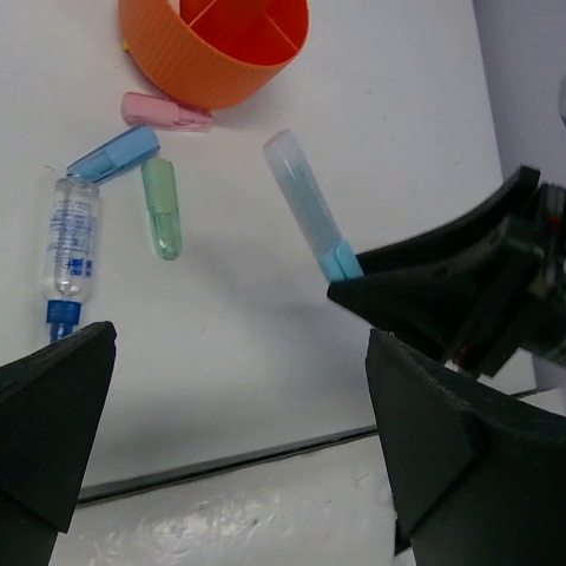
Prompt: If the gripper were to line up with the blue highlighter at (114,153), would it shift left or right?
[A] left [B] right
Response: A

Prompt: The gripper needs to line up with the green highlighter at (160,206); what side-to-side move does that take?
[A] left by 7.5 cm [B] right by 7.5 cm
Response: A

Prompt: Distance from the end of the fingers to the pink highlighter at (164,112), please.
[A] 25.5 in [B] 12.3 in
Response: B

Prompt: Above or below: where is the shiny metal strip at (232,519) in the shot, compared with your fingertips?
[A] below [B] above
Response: A

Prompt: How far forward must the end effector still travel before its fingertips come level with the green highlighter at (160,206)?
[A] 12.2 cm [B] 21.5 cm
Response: B

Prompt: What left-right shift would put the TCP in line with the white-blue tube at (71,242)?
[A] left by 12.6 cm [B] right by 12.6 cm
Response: A

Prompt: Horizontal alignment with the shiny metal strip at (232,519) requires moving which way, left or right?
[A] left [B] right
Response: A

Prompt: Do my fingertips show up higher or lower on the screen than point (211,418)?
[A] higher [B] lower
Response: A

